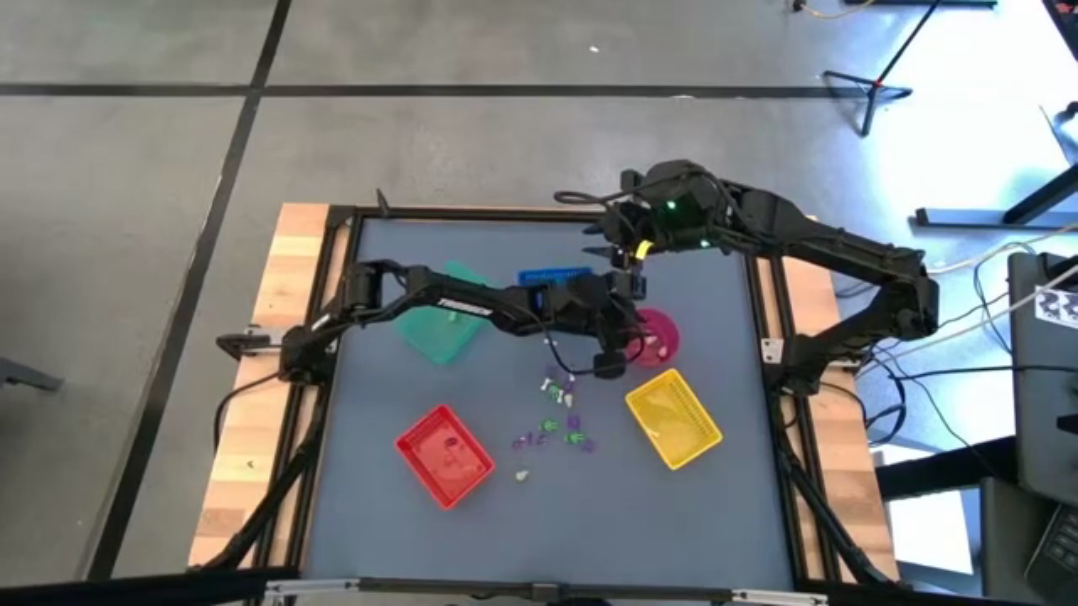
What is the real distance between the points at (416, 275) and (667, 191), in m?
0.357
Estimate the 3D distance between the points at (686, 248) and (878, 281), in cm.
23.0
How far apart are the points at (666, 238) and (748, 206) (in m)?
0.109
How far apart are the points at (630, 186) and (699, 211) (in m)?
0.131
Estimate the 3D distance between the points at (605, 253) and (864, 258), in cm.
32.2
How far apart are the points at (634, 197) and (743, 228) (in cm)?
18.0
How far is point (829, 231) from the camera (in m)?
0.642
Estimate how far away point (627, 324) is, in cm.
86.1
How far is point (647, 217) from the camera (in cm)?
70.6
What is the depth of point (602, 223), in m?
0.785
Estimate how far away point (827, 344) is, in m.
0.842
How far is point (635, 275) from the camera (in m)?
0.733
